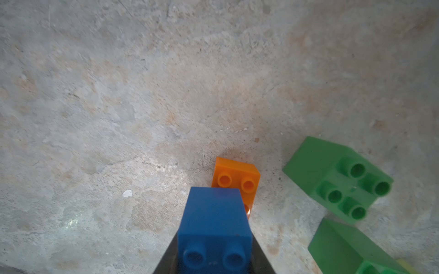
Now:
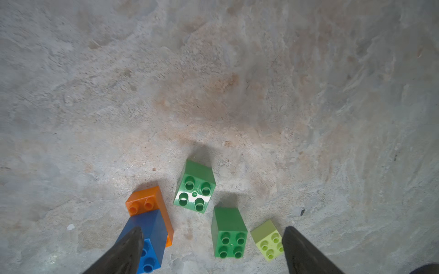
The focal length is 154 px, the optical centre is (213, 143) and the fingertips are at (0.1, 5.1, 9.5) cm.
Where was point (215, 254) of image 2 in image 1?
out of view
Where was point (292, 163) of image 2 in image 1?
out of view
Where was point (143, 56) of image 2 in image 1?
out of view
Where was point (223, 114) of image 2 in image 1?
[390, 75]
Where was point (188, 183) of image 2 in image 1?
[357, 166]
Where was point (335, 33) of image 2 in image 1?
out of view
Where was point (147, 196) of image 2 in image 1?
[251, 172]
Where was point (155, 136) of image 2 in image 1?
[274, 90]
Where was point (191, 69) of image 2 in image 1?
out of view
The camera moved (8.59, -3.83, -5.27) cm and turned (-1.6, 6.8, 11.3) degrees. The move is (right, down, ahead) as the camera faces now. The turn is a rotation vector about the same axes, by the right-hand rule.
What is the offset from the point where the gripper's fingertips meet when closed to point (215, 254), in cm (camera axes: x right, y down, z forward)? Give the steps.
In image 1: out of view, so can't triangulate
Estimated depth ≈ 16.5 cm
Right of the camera ≈ 0.2 cm
Down from the camera ≈ 11.1 cm
Offset = (right, down, depth) − fingertips = (0.2, 11.1, 16.5) − (0.1, 5.1, 9.5) = (0.1, 6.0, 7.0) cm
Between the fingers? no
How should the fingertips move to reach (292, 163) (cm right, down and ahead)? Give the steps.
In image 1: out of view, so can't triangulate
Estimated depth ≈ 19.3 cm
Right of the camera ≈ 9.9 cm
Down from the camera ≈ 2.3 cm
Offset = (right, down, depth) − fingertips = (9.9, 2.3, 19.3) − (0.1, 5.1, 9.5) = (9.8, -2.8, 9.8) cm
Between the fingers? no
